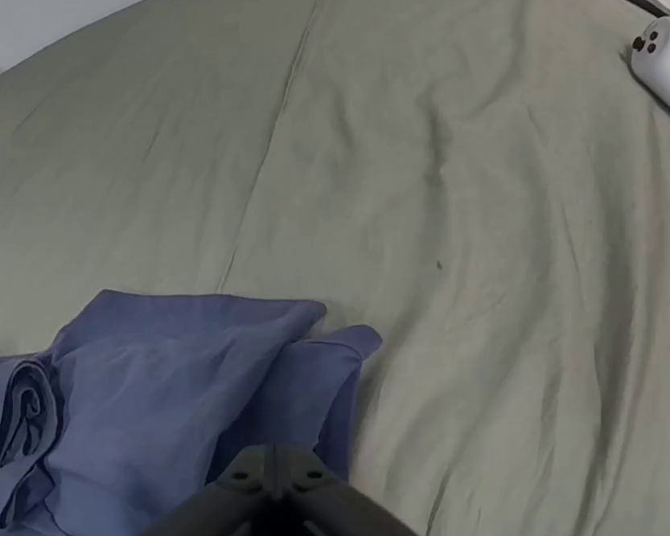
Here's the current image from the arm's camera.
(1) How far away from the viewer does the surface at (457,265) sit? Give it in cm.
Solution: 26 cm or so.
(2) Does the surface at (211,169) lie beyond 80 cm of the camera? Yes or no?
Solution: no
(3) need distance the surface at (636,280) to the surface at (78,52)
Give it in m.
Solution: Roughly 1.00 m in a straight line.
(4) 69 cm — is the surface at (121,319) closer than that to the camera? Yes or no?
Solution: yes
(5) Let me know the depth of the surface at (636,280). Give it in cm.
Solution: 23 cm, roughly.
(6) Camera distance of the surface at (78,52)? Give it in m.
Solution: 0.78 m.
